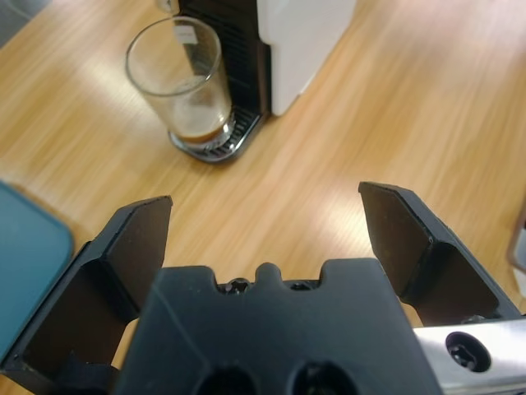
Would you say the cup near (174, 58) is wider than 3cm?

yes

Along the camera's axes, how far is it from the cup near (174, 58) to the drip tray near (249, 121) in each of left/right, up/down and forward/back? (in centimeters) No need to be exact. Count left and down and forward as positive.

-6, 4, 4

